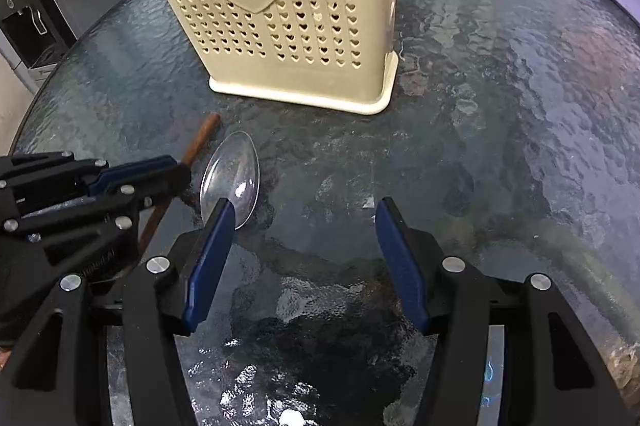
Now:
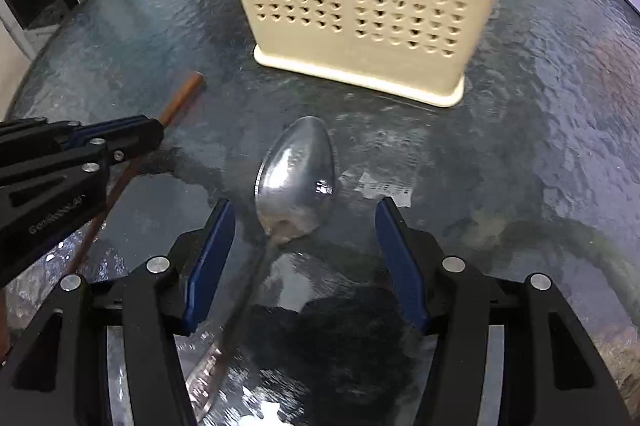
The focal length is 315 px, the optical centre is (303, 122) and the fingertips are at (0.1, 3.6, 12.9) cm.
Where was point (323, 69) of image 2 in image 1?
[264, 91]
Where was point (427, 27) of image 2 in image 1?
[332, 44]
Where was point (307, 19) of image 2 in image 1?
[239, 49]
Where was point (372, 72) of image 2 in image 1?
[303, 90]
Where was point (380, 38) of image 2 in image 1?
[297, 58]
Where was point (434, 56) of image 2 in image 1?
[346, 68]
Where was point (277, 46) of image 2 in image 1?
[225, 74]
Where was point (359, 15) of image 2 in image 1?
[275, 40]
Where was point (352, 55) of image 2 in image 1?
[282, 76]
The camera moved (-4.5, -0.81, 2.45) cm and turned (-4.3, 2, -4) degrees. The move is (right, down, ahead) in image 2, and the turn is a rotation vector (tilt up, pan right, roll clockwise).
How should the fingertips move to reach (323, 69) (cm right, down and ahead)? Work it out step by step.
Match in image 1: (264, 91)
Lens distortion: small
Without the rotation = (264, 91) rotated by (4.3, -2, 4) degrees = (255, 64)
Shift in x = 255 − 323 = -68 px
Pixels from centre = 255 − 303 = -48 px
Depth = (focal length × move right − pixels from centre × move ahead) / shift = (315 × (-4.5) − (-48) × 2.45) / (-68) = (-1417.5 − (-117.6)) / (-68) = -1299.9 / (-68) = 19.1 cm
Right of the camera = (x − centre x) × depth / focal length = (323 − 303) × 19.1 / 315 = 1.2 cm
Down from the camera = (y − centre y) × depth / focal length = (69 − 122) × 19.1 / 315 = -3.2 cm
From the fingertips = (right, down, depth) − fingertips = (1.2, -3.2, 19.1) − (0.1, 3.6, 12.9) = (1.1, -6.8, 6.2) cm
Between the fingers? no
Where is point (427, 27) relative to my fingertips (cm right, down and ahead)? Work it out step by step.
Match in image 1: (332, 44)
Lens distortion: too large to triangulate
Depth by eye ≈ 13.5 cm
Right of the camera ≈ 5.8 cm
Down from the camera ≈ -4.4 cm
From the fingertips = (right, down, depth) − fingertips = (5.8, -4.4, 13.5) − (0.1, 3.6, 12.9) = (5.7, -8.0, 0.6) cm
Between the fingers? no
